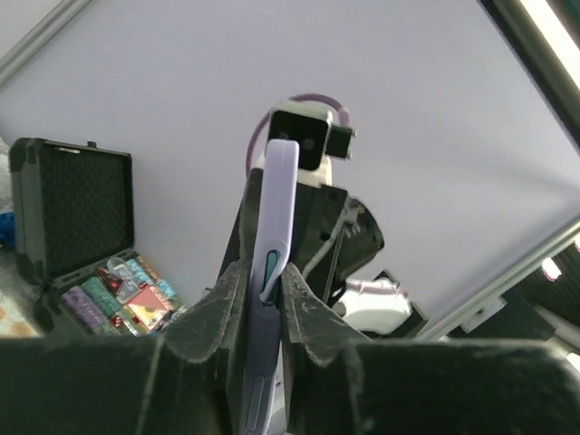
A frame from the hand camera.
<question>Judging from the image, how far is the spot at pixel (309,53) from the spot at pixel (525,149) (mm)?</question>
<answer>About 501 millimetres.</answer>
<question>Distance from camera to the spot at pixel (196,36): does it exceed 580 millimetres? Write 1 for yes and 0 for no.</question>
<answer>1</answer>
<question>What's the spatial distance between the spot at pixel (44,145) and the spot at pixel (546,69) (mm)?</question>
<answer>About 2887 millimetres.</answer>
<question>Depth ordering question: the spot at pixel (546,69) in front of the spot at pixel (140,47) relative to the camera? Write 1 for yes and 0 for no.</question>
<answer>0</answer>
